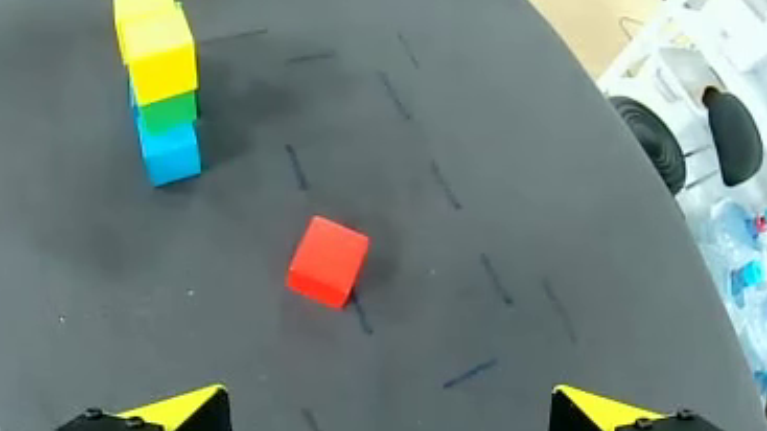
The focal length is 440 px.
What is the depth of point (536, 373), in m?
0.240
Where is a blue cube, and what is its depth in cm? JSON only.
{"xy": [172, 157], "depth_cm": 20.8}
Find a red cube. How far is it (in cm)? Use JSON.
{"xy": [331, 254], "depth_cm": 20.4}
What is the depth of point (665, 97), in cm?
125.1
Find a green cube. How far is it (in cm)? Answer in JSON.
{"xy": [164, 116], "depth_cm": 18.6}
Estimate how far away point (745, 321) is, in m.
0.839
